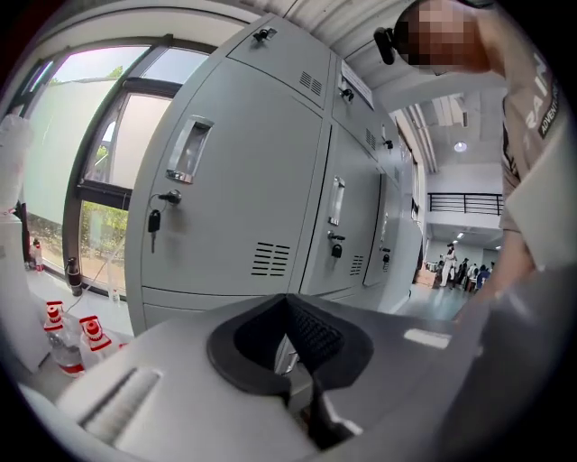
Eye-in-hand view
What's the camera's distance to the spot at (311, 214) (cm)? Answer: Roughly 27.9 cm from the viewpoint.
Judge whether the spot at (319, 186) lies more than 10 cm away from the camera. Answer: Yes.
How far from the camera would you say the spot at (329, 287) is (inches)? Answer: 12.8 in.
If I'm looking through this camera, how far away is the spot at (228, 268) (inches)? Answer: Depth: 8.0 in.
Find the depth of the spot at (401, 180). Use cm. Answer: 59.8 cm from the camera.
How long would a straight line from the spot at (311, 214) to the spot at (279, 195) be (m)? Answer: The distance is about 0.082 m.
